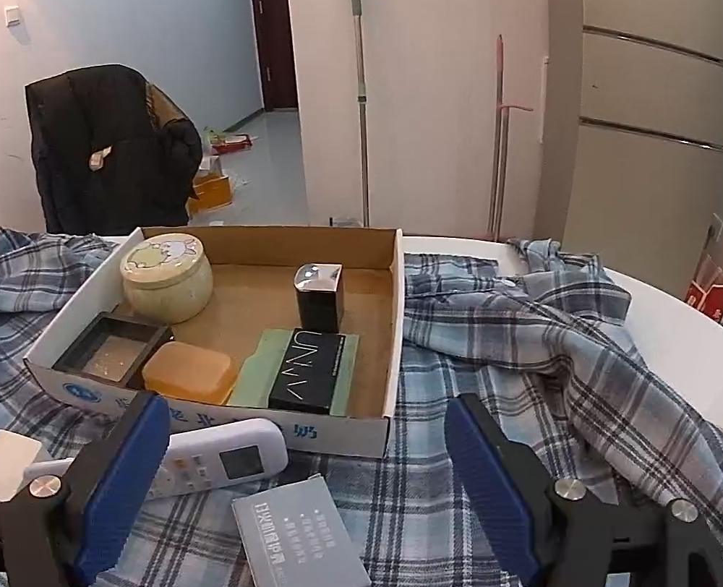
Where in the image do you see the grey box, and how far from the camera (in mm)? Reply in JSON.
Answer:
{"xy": [302, 549], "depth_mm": 171}

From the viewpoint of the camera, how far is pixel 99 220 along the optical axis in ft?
4.541

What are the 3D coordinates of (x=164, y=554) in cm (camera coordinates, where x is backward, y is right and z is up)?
(-17.9, -9.4, -13.3)

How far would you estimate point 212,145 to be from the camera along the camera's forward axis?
3.015 metres

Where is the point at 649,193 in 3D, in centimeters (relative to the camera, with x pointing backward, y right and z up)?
(-107.3, 84.9, 27.6)

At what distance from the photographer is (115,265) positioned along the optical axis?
1.104ft

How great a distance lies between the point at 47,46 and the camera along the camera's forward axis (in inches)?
59.47

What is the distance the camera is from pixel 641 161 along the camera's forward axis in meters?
1.029

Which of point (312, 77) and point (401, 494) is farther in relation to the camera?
point (312, 77)

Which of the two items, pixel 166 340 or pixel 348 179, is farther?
pixel 348 179

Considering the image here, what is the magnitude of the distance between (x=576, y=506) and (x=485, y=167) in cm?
167.5

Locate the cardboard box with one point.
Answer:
(389, 303)

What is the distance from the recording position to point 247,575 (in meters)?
0.176

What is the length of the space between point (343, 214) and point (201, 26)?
234.3 centimetres

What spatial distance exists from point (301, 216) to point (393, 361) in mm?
1986

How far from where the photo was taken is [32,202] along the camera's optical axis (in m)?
1.643

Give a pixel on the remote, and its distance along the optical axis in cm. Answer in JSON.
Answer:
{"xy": [226, 459], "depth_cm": 20.4}

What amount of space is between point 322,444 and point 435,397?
0.081 m

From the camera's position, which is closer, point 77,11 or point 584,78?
point 584,78

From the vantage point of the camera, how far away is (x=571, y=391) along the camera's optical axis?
0.239 m
